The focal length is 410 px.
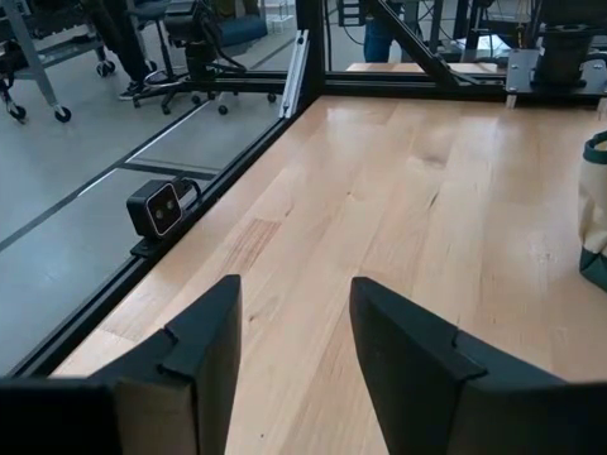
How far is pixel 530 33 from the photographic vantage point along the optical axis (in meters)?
0.58

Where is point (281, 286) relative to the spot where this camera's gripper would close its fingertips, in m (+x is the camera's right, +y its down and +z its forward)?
(-0.019, 0.032, 0.243)

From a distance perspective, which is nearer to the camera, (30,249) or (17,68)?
(30,249)

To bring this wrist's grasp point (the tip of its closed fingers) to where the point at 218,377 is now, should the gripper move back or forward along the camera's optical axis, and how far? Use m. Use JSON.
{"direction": "back", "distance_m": 0.037}

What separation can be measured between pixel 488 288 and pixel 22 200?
2.44m

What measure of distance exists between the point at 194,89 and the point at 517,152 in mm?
599

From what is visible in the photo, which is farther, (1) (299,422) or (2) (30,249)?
(2) (30,249)

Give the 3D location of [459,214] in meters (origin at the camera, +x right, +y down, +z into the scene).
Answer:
(0.151, -0.013, 0.417)

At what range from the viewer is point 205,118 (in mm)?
2839

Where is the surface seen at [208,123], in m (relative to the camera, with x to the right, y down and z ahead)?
(-0.657, -0.714, 2.770)

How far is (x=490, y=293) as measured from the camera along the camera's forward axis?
0.33 meters

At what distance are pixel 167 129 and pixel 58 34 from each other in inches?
61.58

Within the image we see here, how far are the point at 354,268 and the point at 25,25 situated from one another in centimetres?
338.1

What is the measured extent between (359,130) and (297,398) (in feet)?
1.37

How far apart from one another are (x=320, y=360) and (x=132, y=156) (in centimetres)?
243.3

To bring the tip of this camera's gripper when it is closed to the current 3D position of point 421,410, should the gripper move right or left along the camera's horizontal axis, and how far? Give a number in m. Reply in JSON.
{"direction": "right", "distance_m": 0.020}

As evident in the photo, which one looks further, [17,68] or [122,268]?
[17,68]

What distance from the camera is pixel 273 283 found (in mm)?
354

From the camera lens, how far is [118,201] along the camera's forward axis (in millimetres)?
1992

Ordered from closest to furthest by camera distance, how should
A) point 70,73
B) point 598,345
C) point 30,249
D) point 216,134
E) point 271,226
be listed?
point 598,345 < point 271,226 < point 30,249 < point 216,134 < point 70,73

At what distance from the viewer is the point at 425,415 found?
2.78 inches

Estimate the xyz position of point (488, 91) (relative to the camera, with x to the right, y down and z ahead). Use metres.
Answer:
(0.269, -0.199, 0.628)

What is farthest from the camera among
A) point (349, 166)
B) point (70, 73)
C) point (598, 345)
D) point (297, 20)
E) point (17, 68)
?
point (70, 73)

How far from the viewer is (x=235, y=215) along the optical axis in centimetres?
44.5

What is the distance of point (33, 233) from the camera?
1825 mm

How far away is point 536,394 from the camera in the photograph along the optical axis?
47 mm

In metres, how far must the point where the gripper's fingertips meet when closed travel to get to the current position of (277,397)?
0.18
